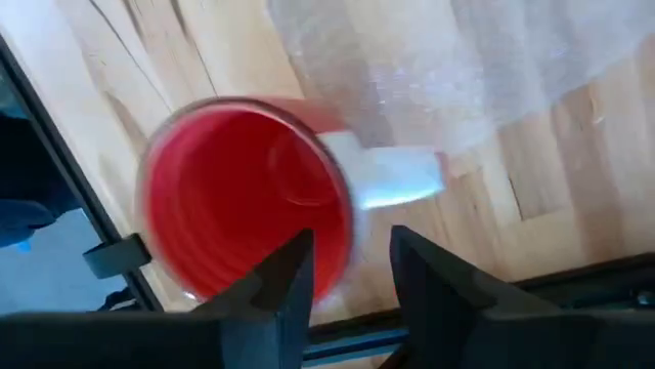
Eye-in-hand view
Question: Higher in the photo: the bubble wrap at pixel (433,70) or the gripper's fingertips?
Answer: The bubble wrap at pixel (433,70)

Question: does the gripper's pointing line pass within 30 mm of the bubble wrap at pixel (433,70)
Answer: No

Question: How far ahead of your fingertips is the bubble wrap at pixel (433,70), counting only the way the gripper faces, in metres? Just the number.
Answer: 0.109

